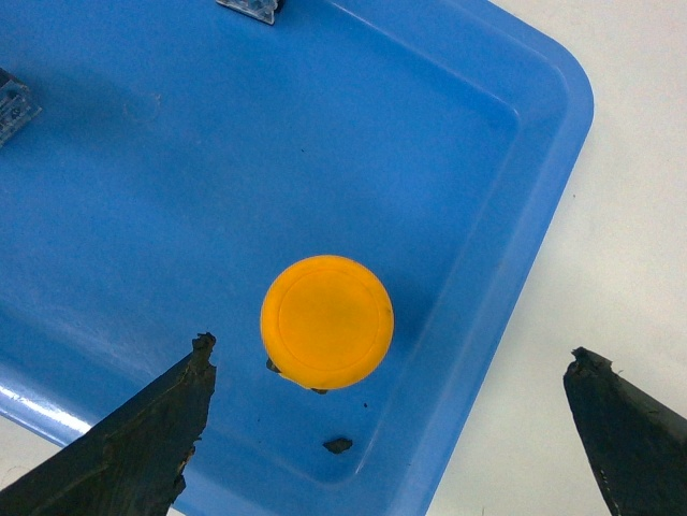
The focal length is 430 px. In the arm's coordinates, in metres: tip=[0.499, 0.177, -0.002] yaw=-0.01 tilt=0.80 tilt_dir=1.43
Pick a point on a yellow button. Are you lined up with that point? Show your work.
Yellow button: pixel (326, 320)
Spot straight below the gripper: (374, 367)
Gap right in the picture ≈ -0.014 m
Gap up in the picture ≈ 0.013 m
Picture right, in the arm's axes = (cos(yaw), sin(yaw)) = (cos(-0.01), sin(-0.01)) = (1.000, -0.010)
Picture up, in the arm's axes = (-sin(yaw), cos(yaw)) = (0.010, 1.000)
Move = gap right × picture right + gap up × picture up = -0.014 × (1.000, -0.010) + 0.013 × (0.010, 1.000) = (-0.014, 0.013) m
New position = tip + move = (0.499, 0.177) + (-0.014, 0.013) = (0.485, 0.190) m
Length of the move = √((-0.014)² + 0.013²) = 0.019 m
Lined up (within 0.02 m)? 0.019 < 0.02, so yes
